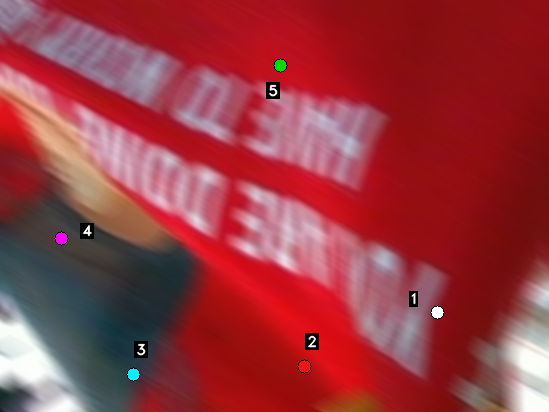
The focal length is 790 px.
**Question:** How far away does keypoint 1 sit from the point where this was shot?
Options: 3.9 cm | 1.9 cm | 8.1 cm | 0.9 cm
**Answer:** 8.1 cm

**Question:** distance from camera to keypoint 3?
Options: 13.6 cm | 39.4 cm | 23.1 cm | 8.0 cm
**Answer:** 13.6 cm

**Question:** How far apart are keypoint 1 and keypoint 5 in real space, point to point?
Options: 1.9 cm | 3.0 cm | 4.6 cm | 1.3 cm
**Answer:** 4.6 cm

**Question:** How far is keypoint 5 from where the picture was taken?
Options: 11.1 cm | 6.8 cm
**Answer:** 11.1 cm

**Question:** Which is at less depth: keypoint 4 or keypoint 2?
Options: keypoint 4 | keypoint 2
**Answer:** keypoint 2

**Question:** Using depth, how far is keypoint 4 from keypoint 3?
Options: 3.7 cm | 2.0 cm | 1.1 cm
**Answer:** 3.7 cm

